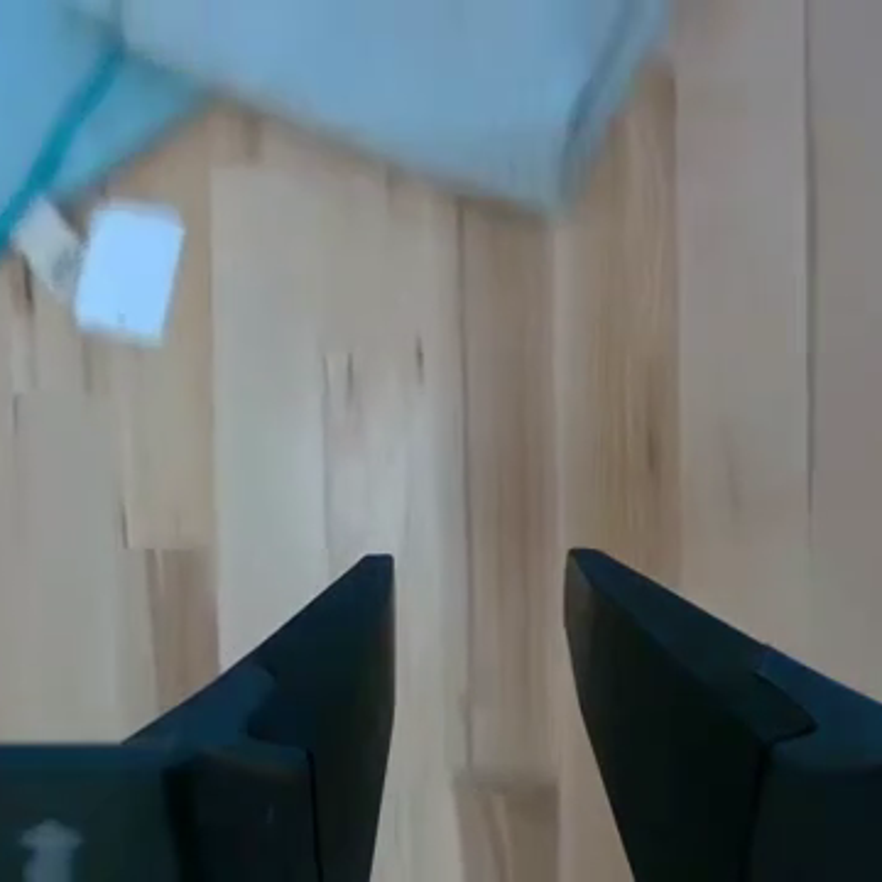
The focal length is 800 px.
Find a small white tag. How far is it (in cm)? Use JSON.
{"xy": [135, 229], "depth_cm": 31.3}
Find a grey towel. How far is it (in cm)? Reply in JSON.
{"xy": [474, 86], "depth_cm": 29.1}
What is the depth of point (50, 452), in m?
0.32
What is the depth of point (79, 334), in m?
0.32
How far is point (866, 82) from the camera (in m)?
0.27
